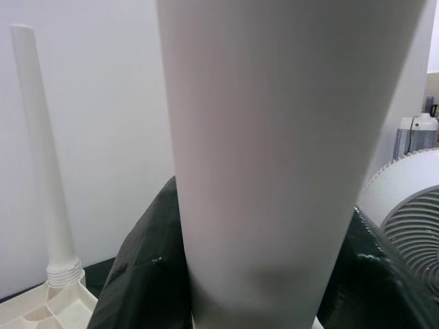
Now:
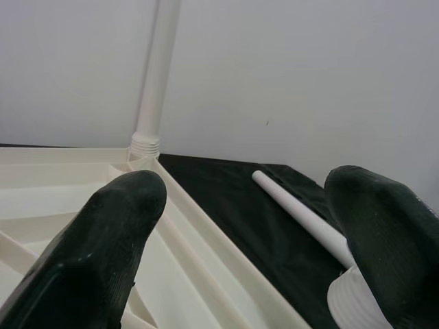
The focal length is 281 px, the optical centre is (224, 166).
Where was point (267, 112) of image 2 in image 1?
hidden
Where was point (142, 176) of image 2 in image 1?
on the gripper
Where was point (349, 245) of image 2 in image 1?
on the gripper
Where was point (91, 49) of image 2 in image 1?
out of view
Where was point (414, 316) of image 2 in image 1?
on the gripper
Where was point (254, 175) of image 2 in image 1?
hidden
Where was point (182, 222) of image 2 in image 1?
out of view
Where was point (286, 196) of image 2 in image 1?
hidden
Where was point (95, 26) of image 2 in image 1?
out of view
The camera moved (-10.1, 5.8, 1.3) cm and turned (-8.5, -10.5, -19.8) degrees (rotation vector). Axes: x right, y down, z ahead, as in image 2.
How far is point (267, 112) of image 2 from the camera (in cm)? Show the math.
In image 1: hidden, so can't triangulate
Depth ≈ 63.5 cm
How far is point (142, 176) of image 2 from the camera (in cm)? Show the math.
In image 1: it moves with the camera, so can't triangulate
Depth ≈ 9.2 cm
